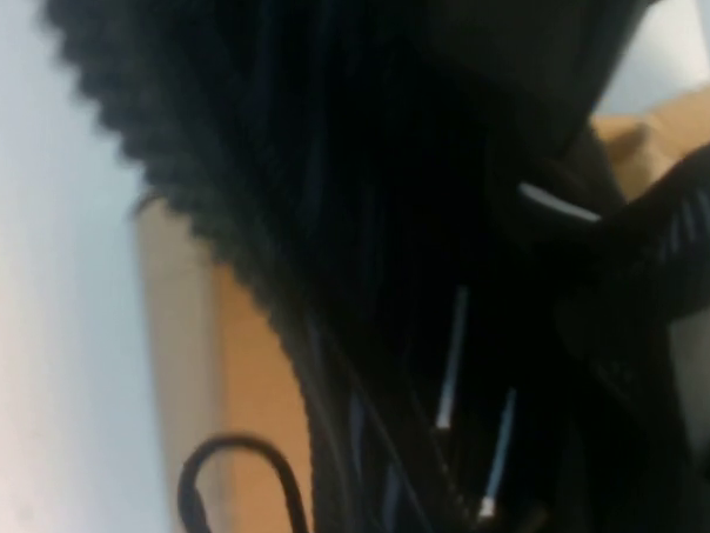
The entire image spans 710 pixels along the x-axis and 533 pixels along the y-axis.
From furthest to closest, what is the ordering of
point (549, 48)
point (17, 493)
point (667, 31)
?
point (667, 31)
point (17, 493)
point (549, 48)

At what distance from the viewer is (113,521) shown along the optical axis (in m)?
0.32

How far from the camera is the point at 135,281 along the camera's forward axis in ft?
1.14

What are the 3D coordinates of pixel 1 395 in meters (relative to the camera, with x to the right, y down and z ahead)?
(-0.154, 0.056, 0.307)

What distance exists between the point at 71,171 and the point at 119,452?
136mm

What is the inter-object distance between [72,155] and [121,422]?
5.14 inches

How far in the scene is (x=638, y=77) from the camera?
50.9cm

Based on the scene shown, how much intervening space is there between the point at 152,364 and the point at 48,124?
125 millimetres

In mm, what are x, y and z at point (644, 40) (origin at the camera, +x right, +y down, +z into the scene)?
(207, -162, 517)

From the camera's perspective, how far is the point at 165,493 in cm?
32.7

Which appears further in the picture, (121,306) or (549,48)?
(121,306)

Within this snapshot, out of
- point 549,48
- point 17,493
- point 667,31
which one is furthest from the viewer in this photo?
point 667,31

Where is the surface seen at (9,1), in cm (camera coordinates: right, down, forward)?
(-16.4, -12.6, 33.5)

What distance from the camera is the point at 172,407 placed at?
0.33 meters

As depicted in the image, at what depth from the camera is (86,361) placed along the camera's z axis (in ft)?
1.08

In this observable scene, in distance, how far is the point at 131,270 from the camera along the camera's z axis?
1.143ft

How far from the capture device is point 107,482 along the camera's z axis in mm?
318

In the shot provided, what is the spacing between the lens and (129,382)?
0.33 m

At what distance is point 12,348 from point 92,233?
65 mm

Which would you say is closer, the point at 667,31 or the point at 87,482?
the point at 87,482

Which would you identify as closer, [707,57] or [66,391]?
[66,391]

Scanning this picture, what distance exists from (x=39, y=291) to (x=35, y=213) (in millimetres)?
37
